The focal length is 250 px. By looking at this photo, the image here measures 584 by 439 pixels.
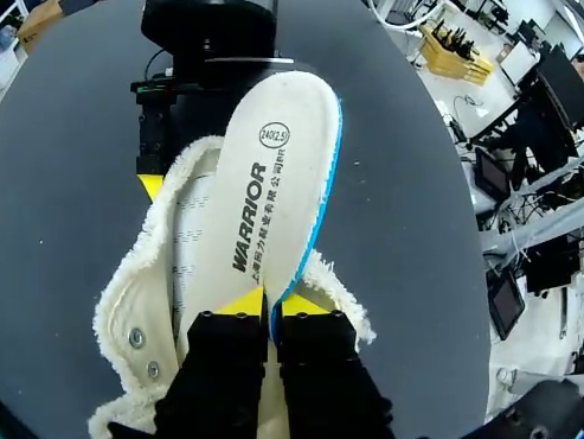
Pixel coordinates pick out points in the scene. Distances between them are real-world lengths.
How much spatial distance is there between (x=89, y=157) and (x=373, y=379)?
0.322 meters

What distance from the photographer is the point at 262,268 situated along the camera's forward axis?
106 mm

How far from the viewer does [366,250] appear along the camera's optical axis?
0.199 m

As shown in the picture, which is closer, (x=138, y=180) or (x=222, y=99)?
(x=138, y=180)

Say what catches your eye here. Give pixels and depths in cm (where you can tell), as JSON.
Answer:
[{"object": "insole", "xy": [274, 180], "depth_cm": 10.6}, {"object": "shoe", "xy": [148, 312]}]

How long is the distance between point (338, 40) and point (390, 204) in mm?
237

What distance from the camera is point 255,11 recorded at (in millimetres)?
75

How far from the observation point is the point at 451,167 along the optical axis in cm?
24.8

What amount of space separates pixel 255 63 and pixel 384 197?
0.156m

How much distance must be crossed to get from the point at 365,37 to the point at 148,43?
31.1 cm

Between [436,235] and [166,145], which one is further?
[436,235]

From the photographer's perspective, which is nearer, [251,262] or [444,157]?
[251,262]

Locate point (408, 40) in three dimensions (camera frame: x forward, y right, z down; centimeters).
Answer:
(123.3, 81.4, -116.6)

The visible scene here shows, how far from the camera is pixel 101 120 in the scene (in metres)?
0.185

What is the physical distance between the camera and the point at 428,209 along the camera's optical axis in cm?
22.4

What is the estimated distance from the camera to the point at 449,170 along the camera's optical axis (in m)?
0.246

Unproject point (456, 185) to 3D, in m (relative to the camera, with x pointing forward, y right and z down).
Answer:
(0.242, 0.191, -0.034)

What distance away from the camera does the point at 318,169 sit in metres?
0.094
